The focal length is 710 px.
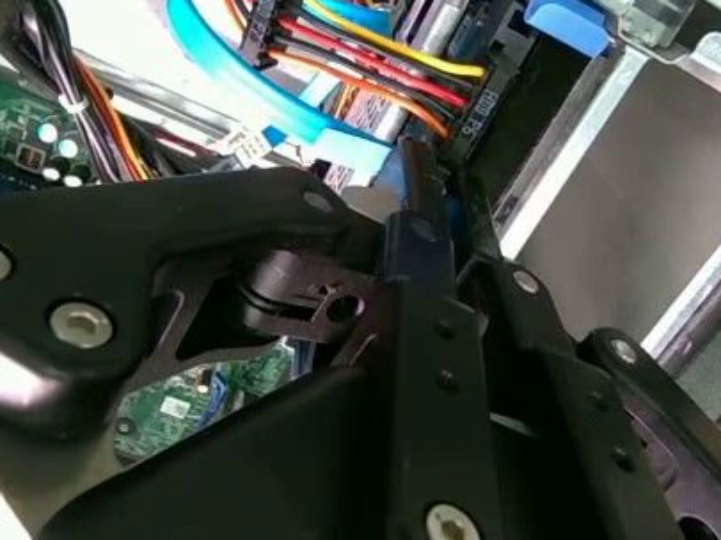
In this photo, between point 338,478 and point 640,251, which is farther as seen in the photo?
point 640,251

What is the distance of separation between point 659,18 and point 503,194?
0.050 meters

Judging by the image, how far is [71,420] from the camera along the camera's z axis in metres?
0.072

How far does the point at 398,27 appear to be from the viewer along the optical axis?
0.202 metres

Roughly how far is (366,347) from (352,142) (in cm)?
7.3

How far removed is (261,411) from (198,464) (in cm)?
1.1

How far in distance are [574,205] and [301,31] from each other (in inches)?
6.38

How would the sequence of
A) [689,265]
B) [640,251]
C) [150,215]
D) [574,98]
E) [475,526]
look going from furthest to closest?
[640,251], [689,265], [574,98], [150,215], [475,526]

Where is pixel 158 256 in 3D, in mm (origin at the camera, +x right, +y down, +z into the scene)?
(-24, -2, 86)

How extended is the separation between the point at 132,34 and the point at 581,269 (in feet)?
0.670

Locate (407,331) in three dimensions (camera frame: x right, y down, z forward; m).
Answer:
(0.006, 0.008, 0.091)

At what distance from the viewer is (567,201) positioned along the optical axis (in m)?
0.282

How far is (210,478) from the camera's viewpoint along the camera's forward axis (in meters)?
0.071

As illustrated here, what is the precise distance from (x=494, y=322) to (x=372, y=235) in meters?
0.026

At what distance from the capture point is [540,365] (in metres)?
0.101

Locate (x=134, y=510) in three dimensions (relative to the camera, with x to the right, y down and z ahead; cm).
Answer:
(-2.0, 2.2, 6.5)

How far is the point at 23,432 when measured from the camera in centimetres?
7.2

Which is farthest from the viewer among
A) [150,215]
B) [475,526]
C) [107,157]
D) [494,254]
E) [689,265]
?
[107,157]

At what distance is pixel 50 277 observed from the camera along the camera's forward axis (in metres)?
0.076

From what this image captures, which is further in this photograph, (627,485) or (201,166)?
(201,166)

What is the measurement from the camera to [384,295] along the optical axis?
10.3 cm

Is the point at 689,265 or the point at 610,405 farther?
the point at 689,265

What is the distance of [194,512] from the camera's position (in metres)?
0.067
